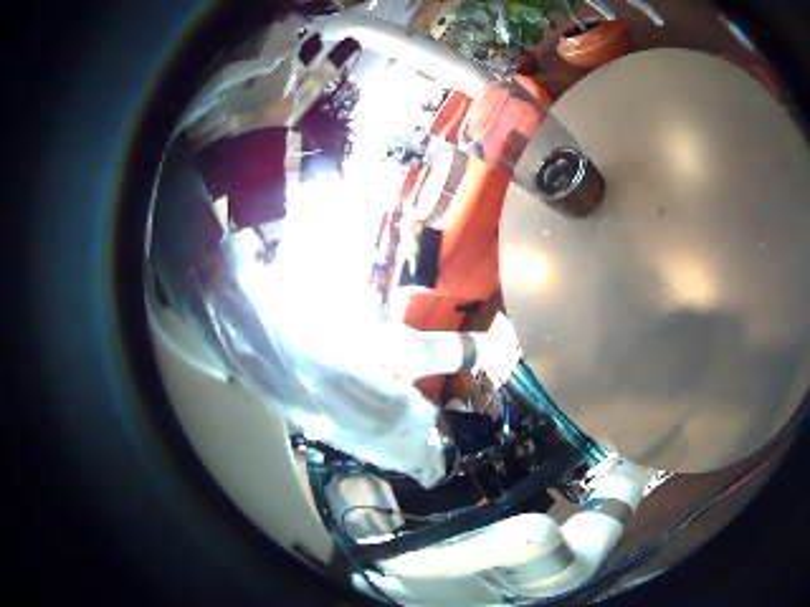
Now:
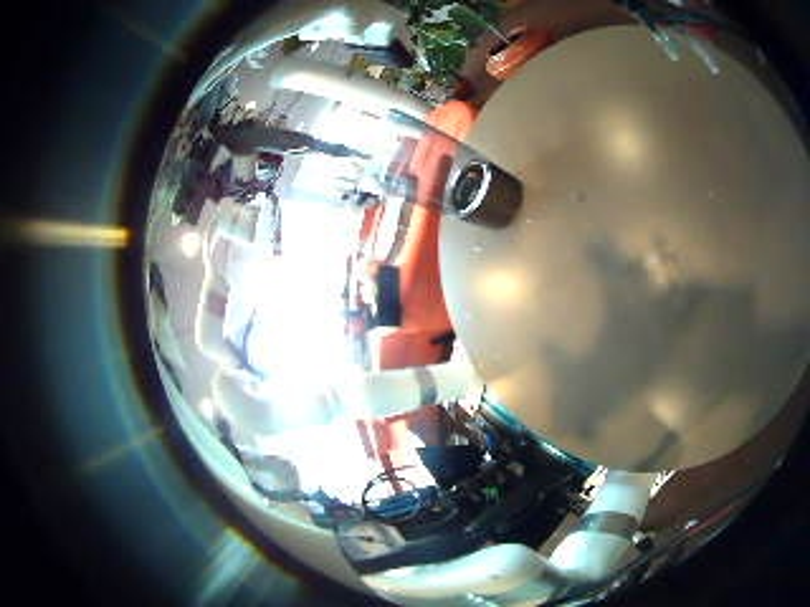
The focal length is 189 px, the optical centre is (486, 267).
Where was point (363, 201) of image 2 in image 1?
[407, 160]
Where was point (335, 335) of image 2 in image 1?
[360, 283]
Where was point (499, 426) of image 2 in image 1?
[523, 402]
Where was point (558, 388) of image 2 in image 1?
[599, 378]
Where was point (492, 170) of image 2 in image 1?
[586, 163]
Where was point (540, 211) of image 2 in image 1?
[619, 213]
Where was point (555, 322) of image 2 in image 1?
[612, 319]
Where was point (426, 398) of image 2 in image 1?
[468, 363]
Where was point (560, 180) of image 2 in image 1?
[643, 190]
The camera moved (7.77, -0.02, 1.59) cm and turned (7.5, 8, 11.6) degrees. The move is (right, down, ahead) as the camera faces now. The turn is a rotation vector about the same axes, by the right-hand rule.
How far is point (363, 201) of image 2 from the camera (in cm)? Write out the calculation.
Match in image 1: (407, 160)
Lens distortion: too large to triangulate
Estimated depth ≈ 401.3 cm
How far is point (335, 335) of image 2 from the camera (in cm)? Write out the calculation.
Match in image 1: (360, 283)
Lens distortion: too large to triangulate
Estimated depth ≈ 348.6 cm
